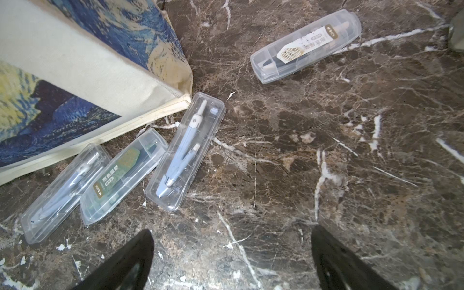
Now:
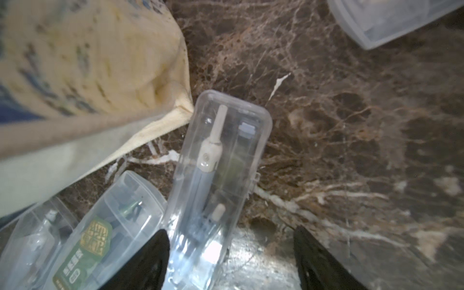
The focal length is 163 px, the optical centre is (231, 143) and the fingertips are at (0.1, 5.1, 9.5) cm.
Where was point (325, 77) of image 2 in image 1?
[249, 93]
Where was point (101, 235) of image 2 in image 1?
[132, 156]
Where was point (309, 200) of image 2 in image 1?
[240, 145]
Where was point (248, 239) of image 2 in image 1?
[209, 165]
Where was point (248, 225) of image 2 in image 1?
[210, 158]
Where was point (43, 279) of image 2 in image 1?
[84, 188]
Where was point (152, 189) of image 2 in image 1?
[163, 139]
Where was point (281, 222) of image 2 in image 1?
[226, 156]
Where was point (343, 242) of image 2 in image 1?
[253, 164]
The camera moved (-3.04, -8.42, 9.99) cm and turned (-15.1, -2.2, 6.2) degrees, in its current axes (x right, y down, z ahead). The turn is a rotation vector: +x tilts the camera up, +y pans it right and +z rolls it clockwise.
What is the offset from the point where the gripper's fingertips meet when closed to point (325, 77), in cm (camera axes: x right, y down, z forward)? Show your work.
Same point in image 1: (249, 93)
Lens distortion: small
With the camera's turn undone = (249, 93) rotated by (15.1, 2.2, -6.2) degrees = (249, 38)
Disparity in x = 249 − 325 = -76 px
Pixels from centre = 249 − 231 = 18 px
Depth = (focal length × move right − pixels from centre × move ahead) ÷ disparity = (163 × (-3.04) − 18 × 9.99) ÷ (-76) = (-495.52 − 179.82) ÷ (-76) = -675.34 ÷ (-76) = 8.9 cm
Right of the camera ≈ 5.1 cm
Down from the camera ≈ -3.4 cm
From the fingertips = (right, down, depth) − fingertips = (5.1, -3.4, 8.9) − (0.1, 5.1, 9.5) = (5.0, -8.5, -0.6) cm
If I closed now, would that point be between the fingertips? no
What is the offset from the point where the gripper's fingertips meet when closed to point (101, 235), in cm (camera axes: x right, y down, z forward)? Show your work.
Same point in image 1: (132, 156)
Lens distortion: small
With the camera's turn undone = (132, 156) rotated by (15.1, 2.2, -6.2) degrees = (140, 123)
Disparity in y = 123 − 235 = -112 px
Pixels from centre = 123 − 143 = -20 px
Depth = (focal length × move down − pixels from centre × move ahead) ÷ disparity = (163 × (-8.42) − (-20) × 9.99) ÷ (-112) = (-1372.46 − (-199.8)) ÷ (-112) = -1172.66 ÷ (-112) = 10.5 cm
Right of the camera ≈ -8.4 cm
Down from the camera ≈ 5.6 cm
From the fingertips = (right, down, depth) − fingertips = (-8.4, 5.6, 10.5) − (0.1, 5.1, 9.5) = (-8.5, 0.5, 1.0) cm
If I closed now, would that point be between the fingertips? no
